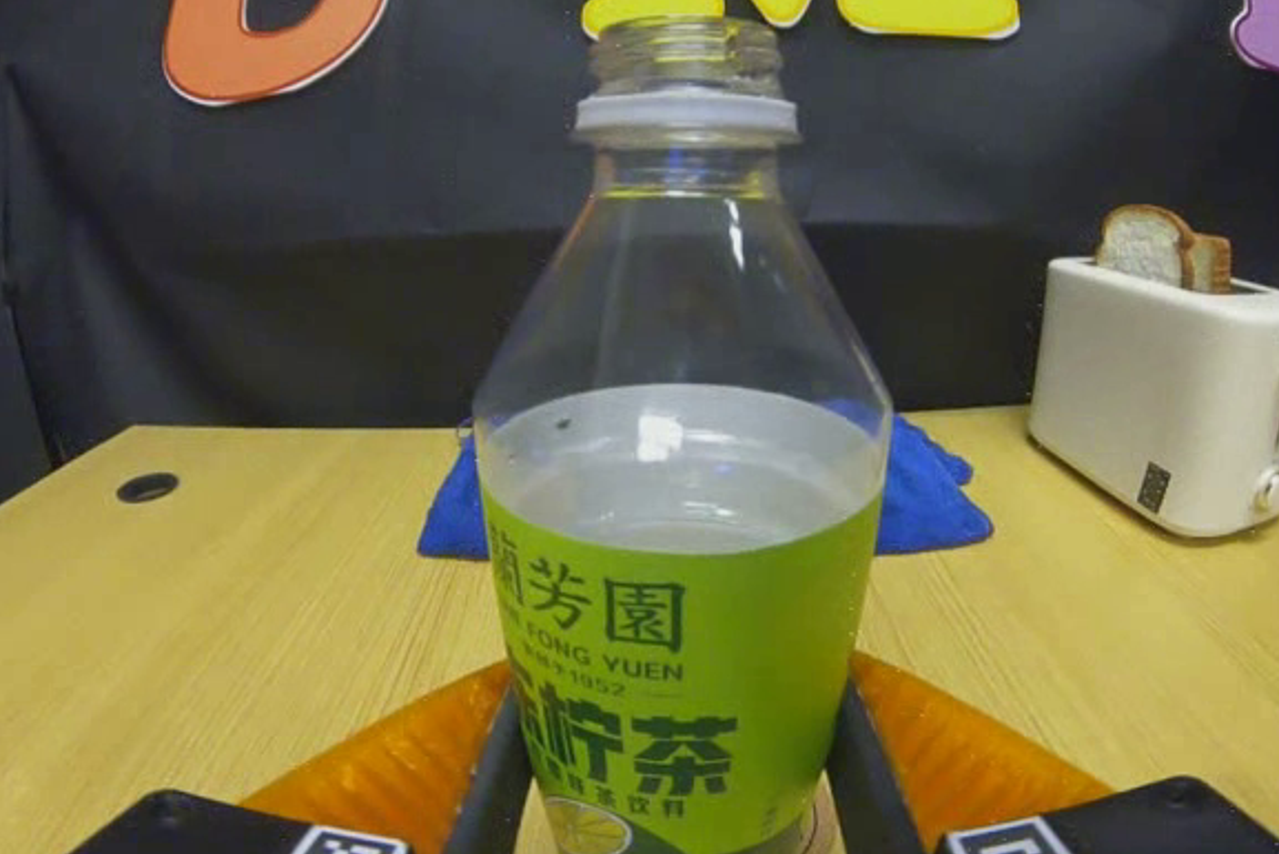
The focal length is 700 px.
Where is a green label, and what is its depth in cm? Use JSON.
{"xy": [674, 644], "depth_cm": 8.2}
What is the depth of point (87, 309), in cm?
54.1
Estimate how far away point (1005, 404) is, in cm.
53.5
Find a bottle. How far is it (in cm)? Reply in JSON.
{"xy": [683, 415], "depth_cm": 8.3}
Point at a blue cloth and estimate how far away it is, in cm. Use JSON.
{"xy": [929, 515], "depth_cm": 36.4}
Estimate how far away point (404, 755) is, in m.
0.10
